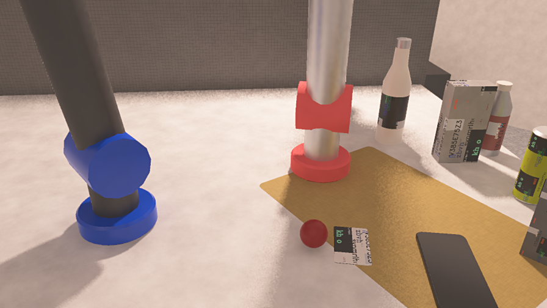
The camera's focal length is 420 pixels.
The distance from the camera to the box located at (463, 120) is 838 mm.
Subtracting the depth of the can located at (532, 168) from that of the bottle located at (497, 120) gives 150 mm.
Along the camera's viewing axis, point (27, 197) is 750 mm out.
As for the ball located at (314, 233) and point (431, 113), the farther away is point (431, 113).
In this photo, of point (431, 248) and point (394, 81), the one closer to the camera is point (431, 248).
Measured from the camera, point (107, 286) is 566 mm away.
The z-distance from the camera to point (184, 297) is 550 mm.
